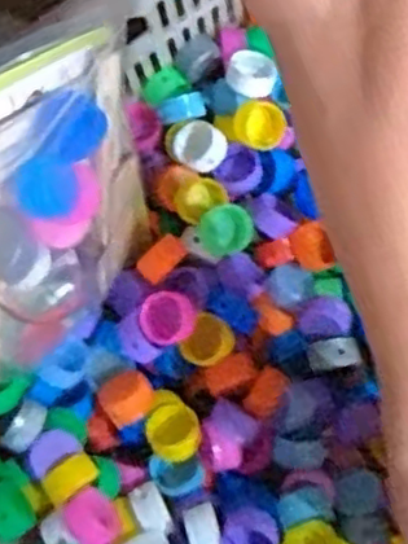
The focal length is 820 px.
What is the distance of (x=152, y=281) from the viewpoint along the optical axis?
0.543 metres

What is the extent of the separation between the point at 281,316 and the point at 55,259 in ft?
0.529

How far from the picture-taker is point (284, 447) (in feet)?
1.735

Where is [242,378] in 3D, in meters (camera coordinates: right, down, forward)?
(0.025, 0.067, 0.531)

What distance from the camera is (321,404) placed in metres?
0.532

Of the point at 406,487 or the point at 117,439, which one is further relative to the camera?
the point at 117,439

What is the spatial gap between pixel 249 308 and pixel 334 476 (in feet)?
0.380

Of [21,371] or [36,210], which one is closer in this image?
[36,210]

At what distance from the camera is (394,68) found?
29.0 centimetres

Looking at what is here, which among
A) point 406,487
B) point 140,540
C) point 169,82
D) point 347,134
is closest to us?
point 347,134

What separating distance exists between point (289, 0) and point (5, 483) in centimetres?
34.6

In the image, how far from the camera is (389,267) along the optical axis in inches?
13.38

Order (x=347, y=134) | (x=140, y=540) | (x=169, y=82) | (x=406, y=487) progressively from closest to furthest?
(x=347, y=134), (x=406, y=487), (x=140, y=540), (x=169, y=82)

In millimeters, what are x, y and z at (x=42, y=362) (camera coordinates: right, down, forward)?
(-99, 54, 524)

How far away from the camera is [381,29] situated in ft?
0.931

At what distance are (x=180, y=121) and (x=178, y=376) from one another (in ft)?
0.567

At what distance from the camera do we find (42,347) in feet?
1.694

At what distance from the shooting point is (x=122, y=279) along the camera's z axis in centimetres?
54.3

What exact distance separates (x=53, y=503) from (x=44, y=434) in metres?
0.040

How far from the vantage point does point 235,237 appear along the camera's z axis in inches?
21.39

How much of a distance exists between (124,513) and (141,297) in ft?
0.426

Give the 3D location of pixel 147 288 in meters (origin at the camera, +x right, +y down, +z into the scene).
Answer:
(-0.036, 0.009, 0.544)

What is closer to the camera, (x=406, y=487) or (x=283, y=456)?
(x=406, y=487)
